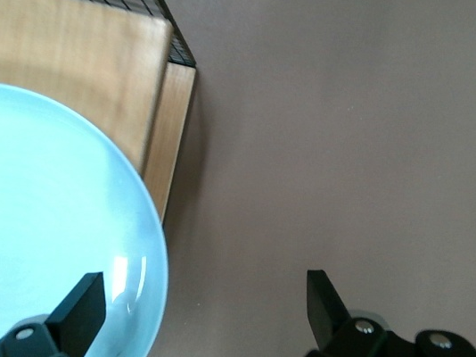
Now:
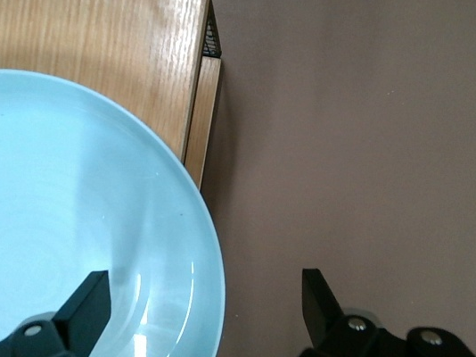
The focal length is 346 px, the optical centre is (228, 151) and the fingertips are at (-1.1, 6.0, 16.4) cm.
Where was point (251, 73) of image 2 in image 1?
[224, 82]
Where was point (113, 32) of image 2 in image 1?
[86, 52]
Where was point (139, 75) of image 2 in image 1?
[107, 91]
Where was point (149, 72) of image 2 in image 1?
[116, 89]
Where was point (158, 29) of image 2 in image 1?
[125, 52]
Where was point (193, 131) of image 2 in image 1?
[162, 136]
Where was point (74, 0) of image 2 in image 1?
[53, 22]
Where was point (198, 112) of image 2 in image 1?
[171, 116]
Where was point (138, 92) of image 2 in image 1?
[106, 105]
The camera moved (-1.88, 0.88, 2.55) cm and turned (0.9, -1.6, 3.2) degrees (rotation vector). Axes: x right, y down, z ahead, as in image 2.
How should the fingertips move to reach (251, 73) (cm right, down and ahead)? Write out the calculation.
In image 1: (224, 82)
Lens distortion: small
With the camera's turn undone = (224, 82) rotated by (-0.9, 1.6, -3.2) degrees = (230, 88)
Parallax in x = 230 - 251 = -21 px
Pixels from centre = 230 - 228 = 2 px
Depth = (focal length × move right - pixels from centre × move ahead) / parallax = (346 × (-1.88) - 2 × 2.55) / (-21) = (-650.48 - 5.1) / (-21) = -655.58 / (-21) = 31.2 cm
Right of the camera = (x - centre x) × depth / focal length = (251 - 228) × 31.2 / 346 = 2.1 cm
Down from the camera = (y - centre y) × depth / focal length = (73 - 151) × 31.2 / 346 = -7.0 cm
Offset = (right, down, depth) - fingertips = (2.1, -7.0, 31.2) - (-1.1, 6.0, 16.4) = (3.2, -13.0, 14.8) cm
Between the fingers? no
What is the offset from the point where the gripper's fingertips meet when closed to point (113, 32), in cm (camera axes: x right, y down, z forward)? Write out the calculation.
In image 1: (86, 52)
Lens distortion: small
With the camera's turn undone = (86, 52) rotated by (-0.9, 1.6, -3.2) degrees = (93, 67)
Parallax in y = 67 - 32 = 35 px
Pixels from centre = 67 - 151 = -84 px
Depth = (focal length × move down - pixels from centre × move ahead) / parallax = (346 × 0.88 - (-84) × 2.55) / 35 = (304.48 - (-214.2)) / 35 = 518.68 / 35 = 14.8 cm
Right of the camera = (x - centre x) × depth / focal length = (113 - 228) × 14.8 / 346 = -4.9 cm
Down from the camera = (y - centre y) × depth / focal length = (32 - 151) × 14.8 / 346 = -5.1 cm
Offset = (right, down, depth) - fingertips = (-4.9, -5.1, 14.8) - (-1.1, 6.0, 16.4) = (-3.8, -11.1, -1.6) cm
Between the fingers? no
